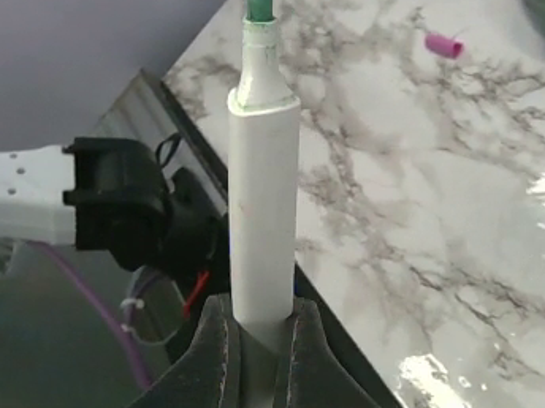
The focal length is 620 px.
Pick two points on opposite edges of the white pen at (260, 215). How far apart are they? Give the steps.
Actual span: about 1.2 cm
Endpoints: (230, 215), (295, 215)
Apparent span = 295 - 230 = 65 px
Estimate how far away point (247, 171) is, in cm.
10.5
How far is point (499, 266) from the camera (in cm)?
40.2
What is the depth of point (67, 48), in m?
0.697
